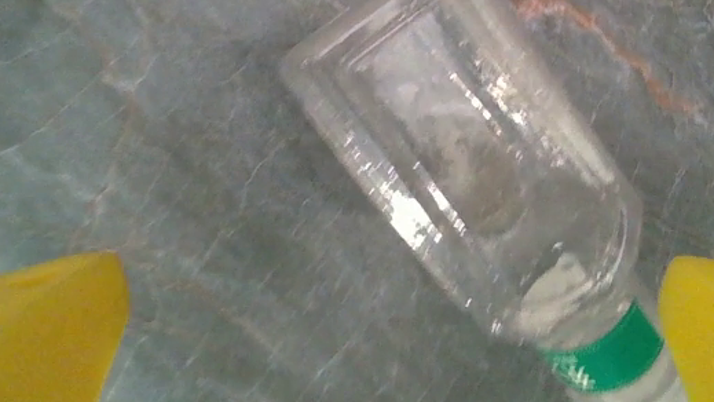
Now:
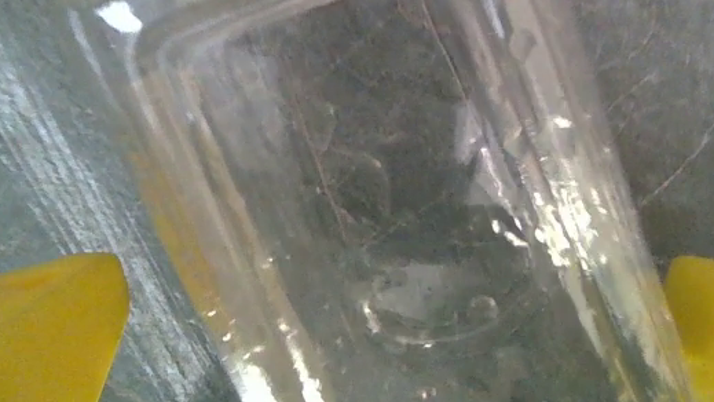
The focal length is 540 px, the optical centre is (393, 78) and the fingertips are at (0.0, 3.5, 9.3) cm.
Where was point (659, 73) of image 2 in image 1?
[564, 78]
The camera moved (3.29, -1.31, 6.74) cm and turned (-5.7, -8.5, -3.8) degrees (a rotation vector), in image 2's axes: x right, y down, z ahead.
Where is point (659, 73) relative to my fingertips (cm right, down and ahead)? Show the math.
In image 1: (564, 78)
Lens distortion: small
Without the rotation = (564, 78) rotated by (5.7, 8.5, 3.8) degrees = (660, 37)
Shift in y = 37 − 73 = -36 px
Pixels from centre = 37 − 78 = -41 px
Depth = (focal length × move down − pixels from centre × move ahead) ÷ shift = (540 × (-1.31) − (-41) × 6.74) ÷ (-36) = (-707.4 − (-276.34)) ÷ (-36) = -431.06 ÷ (-36) = 12.0 cm
Right of the camera = (x − centre x) × depth ÷ focal length = (659 − 393) × 12.0 ÷ 540 = 5.9 cm
Down from the camera = (y − centre y) × depth ÷ focal length = (73 − 78) × 12.0 ÷ 540 = -0.1 cm
Offset = (right, down, depth) − fingertips = (5.9, -0.1, 12.0) − (0.0, 3.5, 9.3) = (5.9, -3.6, 2.7) cm
Between the fingers? no
